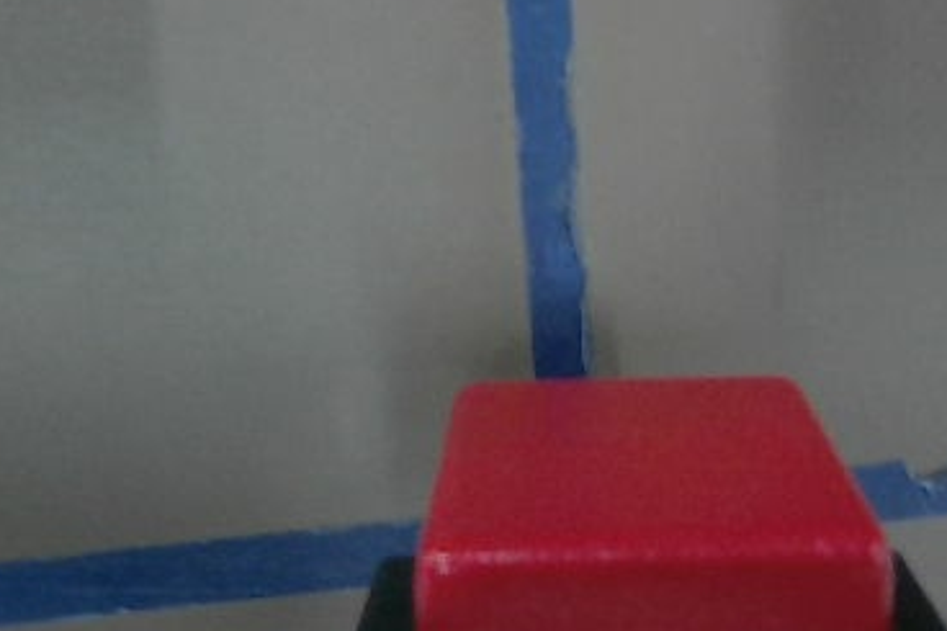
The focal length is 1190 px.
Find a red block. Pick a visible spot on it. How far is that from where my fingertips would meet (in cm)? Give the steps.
Where the fingertips would meet: at (634, 618), depth: about 16.0 cm
Red block: at (652, 583), depth: about 12.6 cm
Ahead = object depth - fingertip depth = 12.6 - 16.0 = -3.4 cm
Right of the fingertips: about -0.1 cm
Down from the fingertips: about -1.6 cm
Straight-line distance = sqrt(ahead^2 + right^2 + down^2) = sqrt((-3.4)^2 + (-0.1)^2 + (-1.6)^2) = 3.8 cm
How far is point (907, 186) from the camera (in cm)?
19.1
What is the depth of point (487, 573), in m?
0.127
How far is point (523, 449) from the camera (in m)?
0.146
